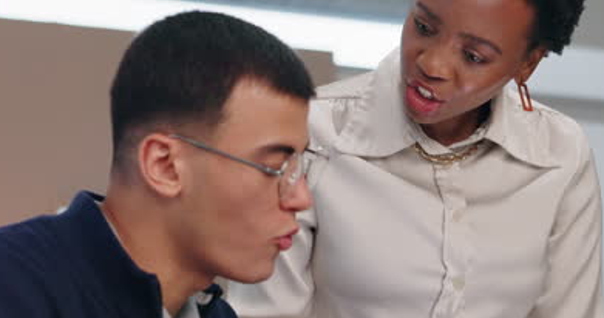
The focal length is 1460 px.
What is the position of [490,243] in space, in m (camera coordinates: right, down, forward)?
(0.23, 0.10, 1.81)

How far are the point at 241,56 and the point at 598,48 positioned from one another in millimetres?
3876

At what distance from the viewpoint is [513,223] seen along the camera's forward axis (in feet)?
5.99

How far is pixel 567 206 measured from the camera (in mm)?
1879

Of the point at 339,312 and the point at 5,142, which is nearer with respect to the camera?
the point at 339,312

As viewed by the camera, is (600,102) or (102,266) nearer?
(102,266)

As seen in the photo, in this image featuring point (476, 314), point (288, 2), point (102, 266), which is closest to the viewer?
point (102, 266)

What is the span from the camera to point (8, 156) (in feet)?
13.4

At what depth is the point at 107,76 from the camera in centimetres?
421

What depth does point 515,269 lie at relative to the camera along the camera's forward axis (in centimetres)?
181

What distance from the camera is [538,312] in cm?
188

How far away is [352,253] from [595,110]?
340 centimetres

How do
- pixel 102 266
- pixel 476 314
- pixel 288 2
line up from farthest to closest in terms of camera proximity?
1. pixel 288 2
2. pixel 476 314
3. pixel 102 266

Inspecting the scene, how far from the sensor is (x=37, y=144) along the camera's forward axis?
4.12 m

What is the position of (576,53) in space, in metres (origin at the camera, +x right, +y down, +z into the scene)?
(0.95, -0.36, 5.05)

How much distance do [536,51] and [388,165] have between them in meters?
0.24

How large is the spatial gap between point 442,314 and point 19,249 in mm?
675

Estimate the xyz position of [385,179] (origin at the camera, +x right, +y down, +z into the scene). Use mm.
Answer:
(104, 26, 1815)

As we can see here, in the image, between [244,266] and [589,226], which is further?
[589,226]

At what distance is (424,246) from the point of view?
180 centimetres

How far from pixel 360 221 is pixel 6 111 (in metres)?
2.50

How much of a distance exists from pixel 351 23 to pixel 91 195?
3.55 m

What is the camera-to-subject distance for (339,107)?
187 cm
